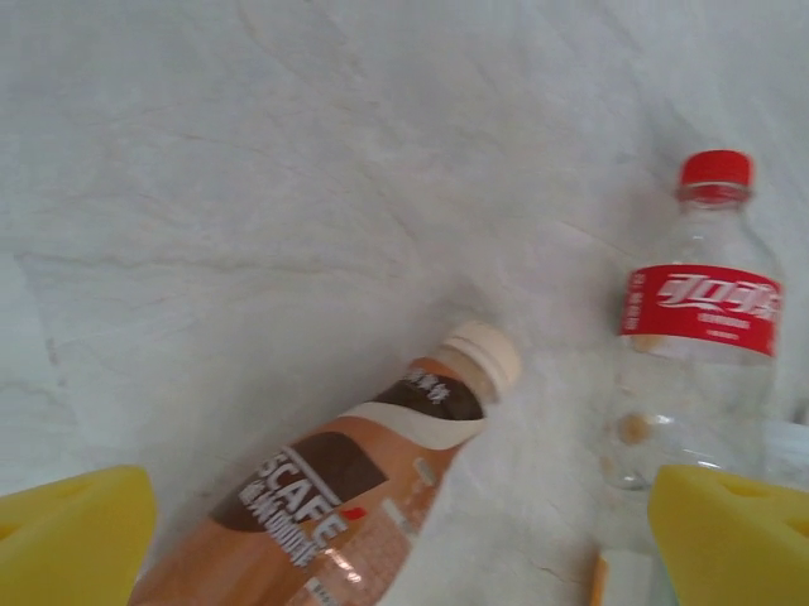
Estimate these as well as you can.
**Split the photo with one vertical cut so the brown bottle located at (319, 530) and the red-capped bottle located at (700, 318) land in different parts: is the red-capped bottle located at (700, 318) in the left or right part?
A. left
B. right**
B.

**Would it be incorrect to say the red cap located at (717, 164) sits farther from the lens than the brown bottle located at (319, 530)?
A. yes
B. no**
B.

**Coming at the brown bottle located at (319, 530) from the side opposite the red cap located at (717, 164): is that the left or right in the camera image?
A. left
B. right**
A.

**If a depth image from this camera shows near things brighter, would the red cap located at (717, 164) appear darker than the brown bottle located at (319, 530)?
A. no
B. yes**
B.

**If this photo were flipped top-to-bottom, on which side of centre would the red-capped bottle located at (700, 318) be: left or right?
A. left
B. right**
B.

